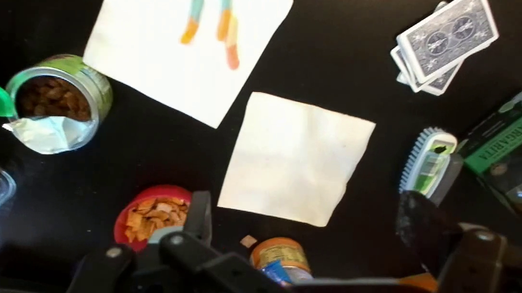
Tell me if the plain tissue @ (296, 159) is wider than 5 inches.

Yes

Compute the depth of the plain tissue @ (296, 159) in camera coordinates. Round it.

Looking through the camera, the plain tissue @ (296, 159) is about 18 inches away.

The laden tissue @ (185, 73) — depth? Round it.

The scene depth at the laden tissue @ (185, 73) is 16 inches.

